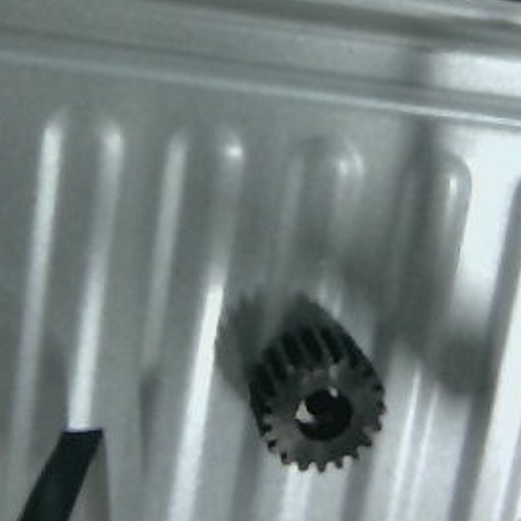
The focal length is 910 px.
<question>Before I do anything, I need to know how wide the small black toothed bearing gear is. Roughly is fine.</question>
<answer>2 cm</answer>
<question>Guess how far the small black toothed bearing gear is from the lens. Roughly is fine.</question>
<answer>16 cm</answer>
